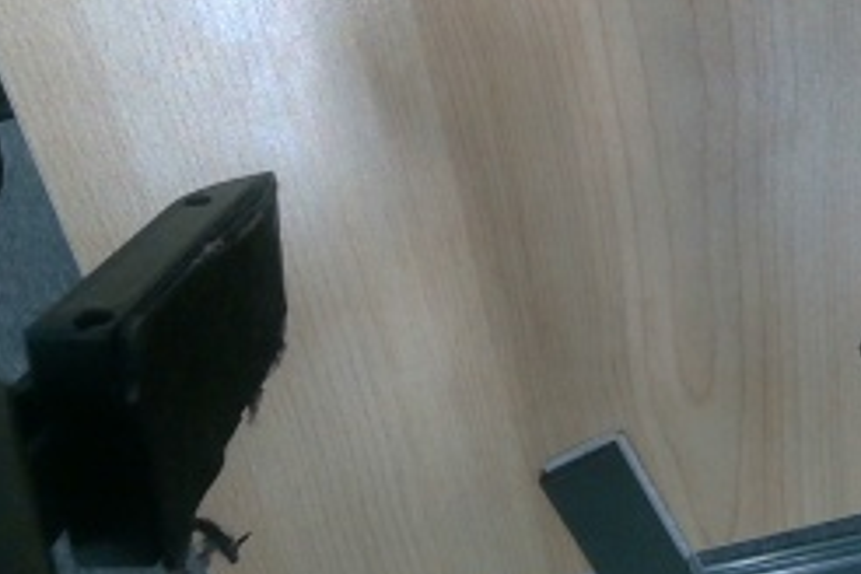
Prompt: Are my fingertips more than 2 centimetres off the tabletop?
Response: Yes

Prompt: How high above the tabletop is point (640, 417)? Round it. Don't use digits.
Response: Zero centimetres

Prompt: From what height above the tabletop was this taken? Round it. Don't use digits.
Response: Fourteen centimetres

